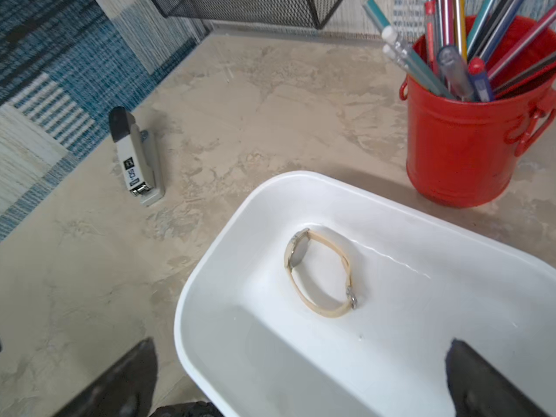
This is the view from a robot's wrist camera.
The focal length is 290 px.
**Current distance from fingertips to the white-strapped watch at (296, 247) in mm? Number only.**
189

